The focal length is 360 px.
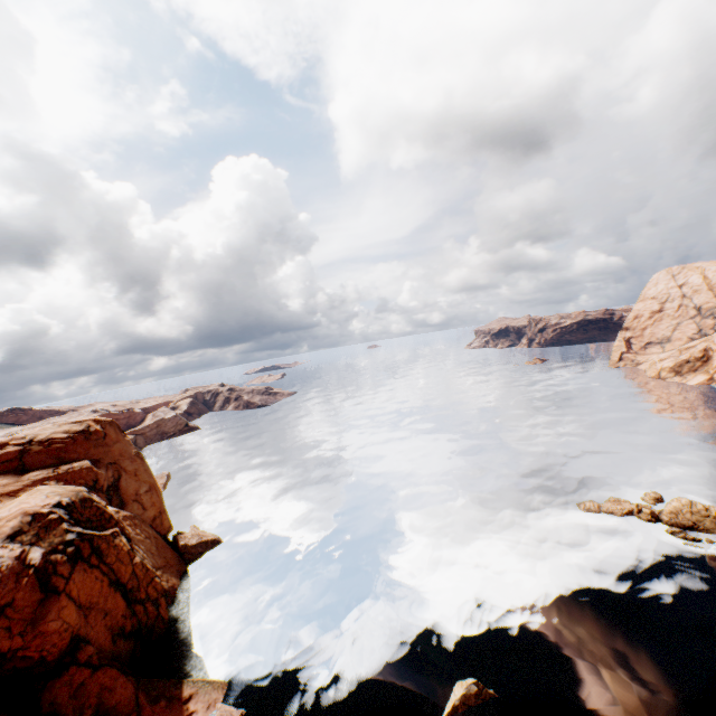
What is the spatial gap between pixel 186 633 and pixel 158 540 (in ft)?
45.4

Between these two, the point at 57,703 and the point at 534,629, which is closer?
the point at 57,703

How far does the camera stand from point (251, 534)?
49875 millimetres

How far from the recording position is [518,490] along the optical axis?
49281mm

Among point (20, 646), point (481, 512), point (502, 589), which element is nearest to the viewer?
point (20, 646)

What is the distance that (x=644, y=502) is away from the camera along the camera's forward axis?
41969mm

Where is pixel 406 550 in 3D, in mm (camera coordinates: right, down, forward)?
(5522, 21899, 40625)

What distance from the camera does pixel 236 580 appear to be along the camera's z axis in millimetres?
40594

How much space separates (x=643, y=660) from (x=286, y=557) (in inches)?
1335

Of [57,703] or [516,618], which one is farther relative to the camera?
[516,618]

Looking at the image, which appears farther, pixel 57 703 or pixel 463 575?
pixel 463 575

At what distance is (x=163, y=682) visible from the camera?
26.8 metres

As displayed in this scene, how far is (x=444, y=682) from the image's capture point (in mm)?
25484

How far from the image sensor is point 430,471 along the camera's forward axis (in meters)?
60.0

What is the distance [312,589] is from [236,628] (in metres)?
7.69

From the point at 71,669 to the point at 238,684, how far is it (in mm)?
11657

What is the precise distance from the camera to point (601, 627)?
90.7 ft

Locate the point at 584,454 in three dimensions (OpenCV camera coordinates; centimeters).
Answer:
(3583, 1531, 5662)

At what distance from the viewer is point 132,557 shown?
33.2 m

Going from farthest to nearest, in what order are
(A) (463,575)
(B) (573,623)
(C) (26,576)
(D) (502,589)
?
(A) (463,575) → (D) (502,589) → (B) (573,623) → (C) (26,576)

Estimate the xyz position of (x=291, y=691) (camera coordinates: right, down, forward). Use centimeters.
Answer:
(-497, 2492, 2672)

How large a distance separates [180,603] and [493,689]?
103 ft

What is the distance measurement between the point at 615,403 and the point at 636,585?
57.9 metres
